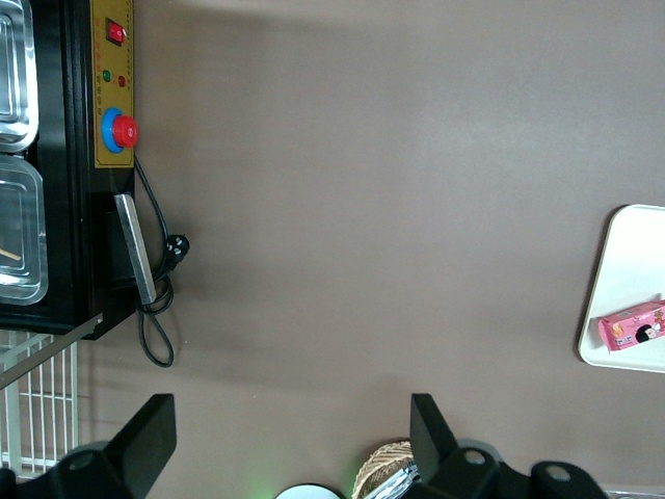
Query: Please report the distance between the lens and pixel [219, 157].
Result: Approximately 59.0 centimeters.
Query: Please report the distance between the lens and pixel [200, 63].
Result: Approximately 56.5 centimeters.
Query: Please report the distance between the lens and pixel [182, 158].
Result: Approximately 59.2 centimeters.
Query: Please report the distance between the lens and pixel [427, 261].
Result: Approximately 61.5 centimeters.
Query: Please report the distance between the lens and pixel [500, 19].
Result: Approximately 54.1 centimeters.
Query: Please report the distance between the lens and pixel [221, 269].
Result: Approximately 63.0 centimeters.
